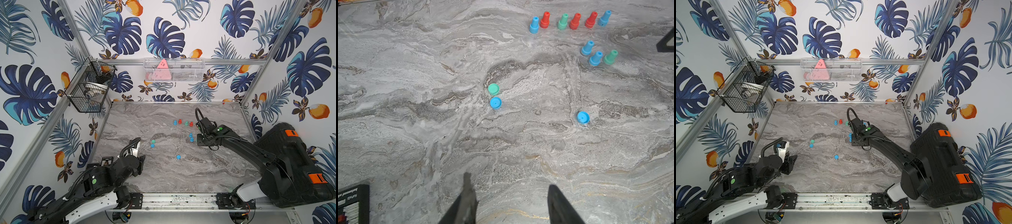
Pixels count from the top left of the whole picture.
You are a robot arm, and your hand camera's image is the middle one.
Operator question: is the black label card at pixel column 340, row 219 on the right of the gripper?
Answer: no
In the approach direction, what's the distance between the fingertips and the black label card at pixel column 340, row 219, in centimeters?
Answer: 8.3 cm
